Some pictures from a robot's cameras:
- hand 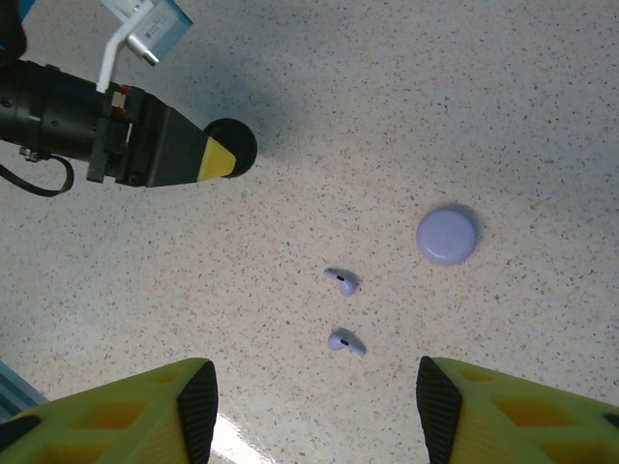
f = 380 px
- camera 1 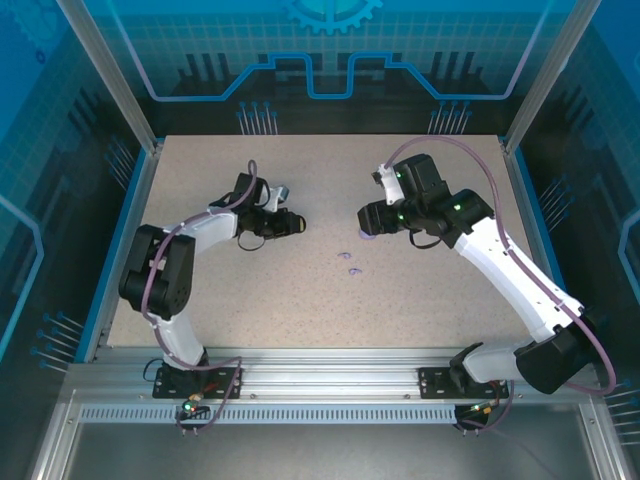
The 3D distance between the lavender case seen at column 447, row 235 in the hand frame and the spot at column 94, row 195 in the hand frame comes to 38.9 cm.
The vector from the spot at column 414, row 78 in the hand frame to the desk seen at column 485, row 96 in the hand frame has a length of 6.9 cm.
